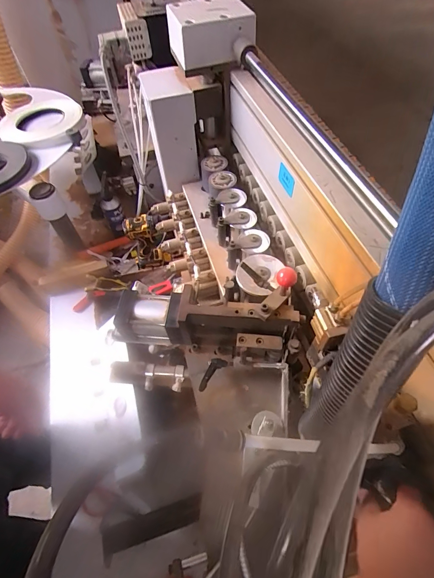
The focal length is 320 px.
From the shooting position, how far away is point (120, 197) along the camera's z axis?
1136 millimetres

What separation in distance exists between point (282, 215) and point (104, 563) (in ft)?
2.663

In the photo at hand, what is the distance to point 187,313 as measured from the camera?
0.543 meters

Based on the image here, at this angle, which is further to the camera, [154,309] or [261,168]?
[261,168]

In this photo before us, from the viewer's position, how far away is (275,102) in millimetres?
620

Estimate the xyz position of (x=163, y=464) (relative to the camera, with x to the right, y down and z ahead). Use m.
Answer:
(-0.130, 0.431, 0.778)

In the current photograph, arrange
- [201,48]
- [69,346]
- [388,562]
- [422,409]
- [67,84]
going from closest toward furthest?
1. [388,562]
2. [422,409]
3. [201,48]
4. [69,346]
5. [67,84]

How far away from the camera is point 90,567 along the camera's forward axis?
25.83 inches

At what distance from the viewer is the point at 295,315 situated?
52.0cm

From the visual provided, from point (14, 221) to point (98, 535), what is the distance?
2.079 meters

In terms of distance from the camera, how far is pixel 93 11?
1292 millimetres

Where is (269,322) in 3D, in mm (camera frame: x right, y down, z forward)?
(87, 55, 532)

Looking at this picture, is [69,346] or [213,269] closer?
[213,269]

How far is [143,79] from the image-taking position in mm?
734

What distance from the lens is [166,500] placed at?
2.431 ft

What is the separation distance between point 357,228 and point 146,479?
0.734 meters

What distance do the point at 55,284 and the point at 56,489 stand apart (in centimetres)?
60.3

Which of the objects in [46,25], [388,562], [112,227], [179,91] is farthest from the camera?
[46,25]

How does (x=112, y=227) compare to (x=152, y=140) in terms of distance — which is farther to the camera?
(x=112, y=227)

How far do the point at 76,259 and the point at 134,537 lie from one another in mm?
856

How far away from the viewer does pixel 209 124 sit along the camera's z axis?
812 millimetres

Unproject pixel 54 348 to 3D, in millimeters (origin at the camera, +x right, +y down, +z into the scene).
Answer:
(-526, 192, 1028)

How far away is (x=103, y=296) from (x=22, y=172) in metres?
0.434
